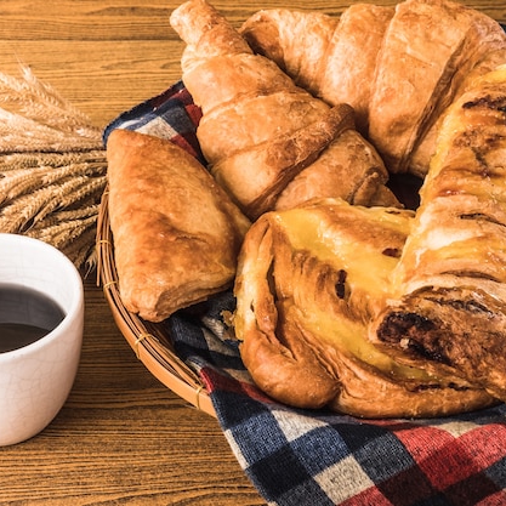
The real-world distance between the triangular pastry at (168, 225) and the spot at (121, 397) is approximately 7.7 centimeters.
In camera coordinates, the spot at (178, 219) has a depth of 54.6 centimeters.
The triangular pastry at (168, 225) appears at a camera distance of 54.5 centimeters.
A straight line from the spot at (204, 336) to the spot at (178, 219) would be 5.2 centimeters long.
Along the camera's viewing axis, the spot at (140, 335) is 52.4 centimeters out.
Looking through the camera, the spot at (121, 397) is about 54.7 centimeters away.
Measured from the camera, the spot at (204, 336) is 54.2 centimeters away.
